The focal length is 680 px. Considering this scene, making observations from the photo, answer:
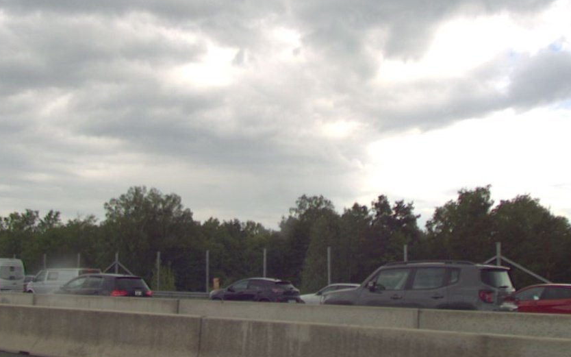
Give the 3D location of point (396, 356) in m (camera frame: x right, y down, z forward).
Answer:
(1.14, 1.78, 6.97)

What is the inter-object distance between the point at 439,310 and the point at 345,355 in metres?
4.43

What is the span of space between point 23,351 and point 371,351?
21.7 feet

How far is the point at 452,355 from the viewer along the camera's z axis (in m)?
6.60

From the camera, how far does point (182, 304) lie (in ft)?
49.5

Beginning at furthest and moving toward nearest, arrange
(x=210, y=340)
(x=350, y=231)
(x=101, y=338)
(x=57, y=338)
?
1. (x=350, y=231)
2. (x=57, y=338)
3. (x=101, y=338)
4. (x=210, y=340)

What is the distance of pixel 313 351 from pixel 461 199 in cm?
7296

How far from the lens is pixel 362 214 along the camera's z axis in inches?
2980

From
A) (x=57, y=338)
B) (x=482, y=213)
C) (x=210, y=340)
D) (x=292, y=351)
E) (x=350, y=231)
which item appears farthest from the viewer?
(x=350, y=231)

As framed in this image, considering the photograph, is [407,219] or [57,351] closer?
[57,351]

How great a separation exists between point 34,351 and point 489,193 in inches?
2820

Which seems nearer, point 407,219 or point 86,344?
point 86,344

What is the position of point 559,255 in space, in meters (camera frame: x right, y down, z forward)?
(25.72, 7.22, 65.87)

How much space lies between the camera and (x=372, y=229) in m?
74.0

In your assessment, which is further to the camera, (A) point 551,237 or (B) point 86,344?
(A) point 551,237

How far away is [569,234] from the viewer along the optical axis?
2586 inches

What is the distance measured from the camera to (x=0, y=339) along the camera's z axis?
38.2ft

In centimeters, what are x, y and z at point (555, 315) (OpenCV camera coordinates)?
(401, 200, 1028)

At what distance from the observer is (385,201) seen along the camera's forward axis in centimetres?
7711

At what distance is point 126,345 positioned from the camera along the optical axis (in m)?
9.57

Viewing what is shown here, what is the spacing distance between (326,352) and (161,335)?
2.72m

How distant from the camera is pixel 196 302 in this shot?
1497 cm

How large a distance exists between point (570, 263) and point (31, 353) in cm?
6401
